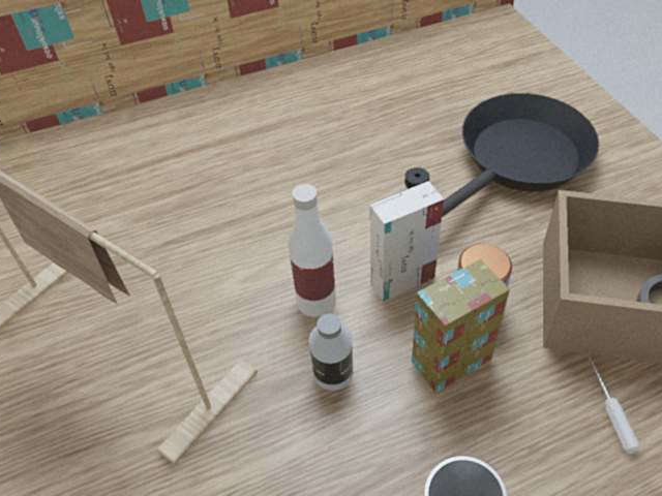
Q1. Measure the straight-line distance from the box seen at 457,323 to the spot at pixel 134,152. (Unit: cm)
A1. around 73.1 cm

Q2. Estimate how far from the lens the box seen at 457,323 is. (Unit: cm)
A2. around 81.1 cm

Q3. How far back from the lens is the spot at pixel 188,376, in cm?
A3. around 96.1 cm

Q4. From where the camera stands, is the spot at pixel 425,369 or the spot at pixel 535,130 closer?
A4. the spot at pixel 425,369

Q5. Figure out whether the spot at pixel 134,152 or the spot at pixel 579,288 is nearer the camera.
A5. the spot at pixel 579,288

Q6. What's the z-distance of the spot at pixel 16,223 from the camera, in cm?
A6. around 85.7 cm

